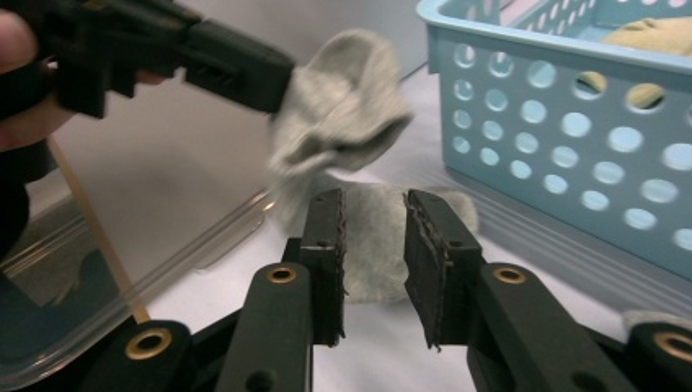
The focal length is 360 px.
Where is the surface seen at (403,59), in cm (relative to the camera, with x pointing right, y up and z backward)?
(4.1, 9.5, -24.6)

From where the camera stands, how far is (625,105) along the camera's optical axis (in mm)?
107

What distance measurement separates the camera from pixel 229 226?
18.9 cm

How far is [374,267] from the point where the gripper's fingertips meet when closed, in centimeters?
1.9

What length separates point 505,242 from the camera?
15.5 cm

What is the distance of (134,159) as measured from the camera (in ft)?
0.825

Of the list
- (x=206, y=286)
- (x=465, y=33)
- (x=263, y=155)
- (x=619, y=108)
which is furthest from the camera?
(x=263, y=155)

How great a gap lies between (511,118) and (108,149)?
0.276m

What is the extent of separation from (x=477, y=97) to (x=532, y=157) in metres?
0.033

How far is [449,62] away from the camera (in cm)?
14.4

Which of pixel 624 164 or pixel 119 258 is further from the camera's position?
pixel 119 258

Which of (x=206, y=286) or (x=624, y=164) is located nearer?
(x=624, y=164)

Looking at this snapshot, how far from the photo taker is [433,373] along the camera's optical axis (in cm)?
12.5

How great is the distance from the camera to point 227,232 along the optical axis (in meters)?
0.187

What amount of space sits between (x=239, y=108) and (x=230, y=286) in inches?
6.18

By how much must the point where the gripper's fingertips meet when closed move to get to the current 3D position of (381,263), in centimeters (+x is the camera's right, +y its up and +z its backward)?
(0.3, -1.6, -0.8)

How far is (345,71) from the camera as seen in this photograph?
0.458ft

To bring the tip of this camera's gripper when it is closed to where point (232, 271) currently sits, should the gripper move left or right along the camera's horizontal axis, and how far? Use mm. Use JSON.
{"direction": "left", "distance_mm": 63}

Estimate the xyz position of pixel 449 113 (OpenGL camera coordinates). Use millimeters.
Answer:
(48, 38, -163)

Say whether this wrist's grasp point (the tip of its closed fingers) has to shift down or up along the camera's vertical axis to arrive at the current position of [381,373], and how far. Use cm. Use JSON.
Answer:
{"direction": "down", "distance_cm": 5.8}

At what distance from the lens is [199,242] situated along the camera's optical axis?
0.604ft

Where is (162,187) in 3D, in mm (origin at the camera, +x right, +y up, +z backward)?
(-116, 6, -225)

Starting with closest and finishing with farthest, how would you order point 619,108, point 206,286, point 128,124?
point 619,108, point 206,286, point 128,124

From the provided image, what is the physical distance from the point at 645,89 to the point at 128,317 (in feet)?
0.715

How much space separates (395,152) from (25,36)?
16.4 cm

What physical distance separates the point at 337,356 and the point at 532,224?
4.04 inches

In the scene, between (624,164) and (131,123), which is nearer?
(624,164)
